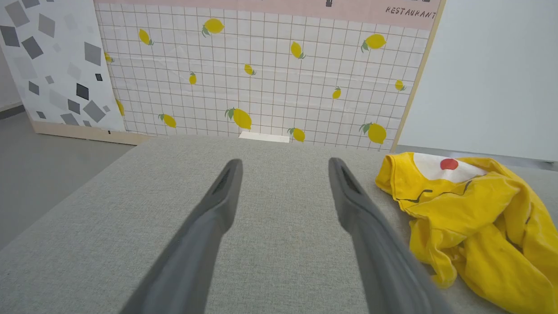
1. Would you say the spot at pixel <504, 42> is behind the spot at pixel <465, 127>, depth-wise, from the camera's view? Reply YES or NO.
NO
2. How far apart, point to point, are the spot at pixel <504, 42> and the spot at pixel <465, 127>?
395 millimetres
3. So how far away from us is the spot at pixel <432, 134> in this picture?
1112 millimetres
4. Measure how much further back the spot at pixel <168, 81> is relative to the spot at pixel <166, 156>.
501 millimetres
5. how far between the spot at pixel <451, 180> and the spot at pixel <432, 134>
1015 millimetres
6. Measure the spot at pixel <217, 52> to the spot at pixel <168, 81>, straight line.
251 millimetres
